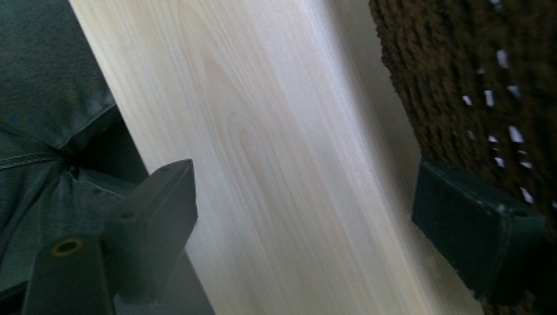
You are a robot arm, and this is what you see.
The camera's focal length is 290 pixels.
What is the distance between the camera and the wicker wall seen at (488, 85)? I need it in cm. Roughly 10.0 cm from the viewpoint.
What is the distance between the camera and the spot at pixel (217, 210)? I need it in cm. Roughly 19.8 cm from the viewpoint.
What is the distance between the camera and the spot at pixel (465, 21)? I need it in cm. Roughly 10.0 cm from the viewpoint.
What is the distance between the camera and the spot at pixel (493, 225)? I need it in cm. Roughly 6.4 cm from the viewpoint.
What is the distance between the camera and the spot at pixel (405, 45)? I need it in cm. Roughly 14.6 cm from the viewpoint.
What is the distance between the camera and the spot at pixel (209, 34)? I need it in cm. Roughly 18.6 cm from the viewpoint.
